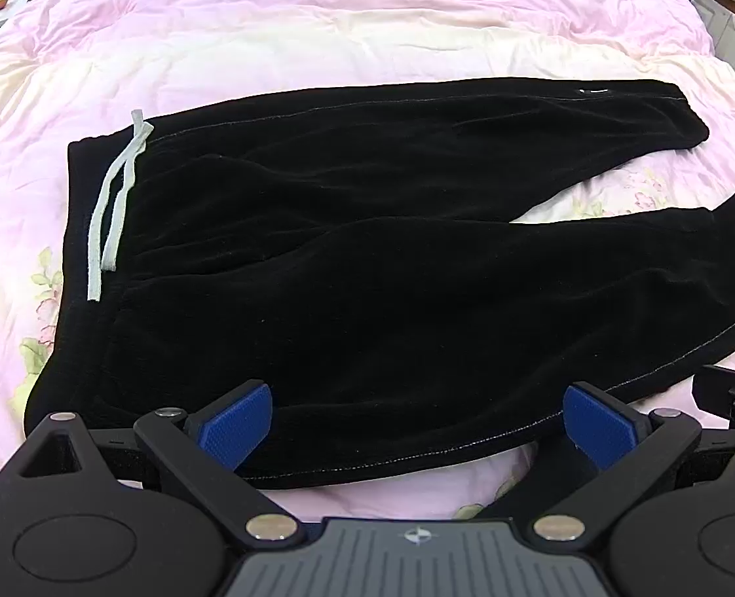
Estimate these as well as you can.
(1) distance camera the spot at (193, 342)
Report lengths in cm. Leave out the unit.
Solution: 33.2
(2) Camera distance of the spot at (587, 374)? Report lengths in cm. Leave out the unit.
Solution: 35.1
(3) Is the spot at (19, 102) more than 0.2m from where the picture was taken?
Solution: Yes.
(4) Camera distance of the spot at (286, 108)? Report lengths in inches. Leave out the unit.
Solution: 20.4
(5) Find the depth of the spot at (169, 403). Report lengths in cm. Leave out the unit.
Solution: 31.0
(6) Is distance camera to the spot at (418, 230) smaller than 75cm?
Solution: Yes.
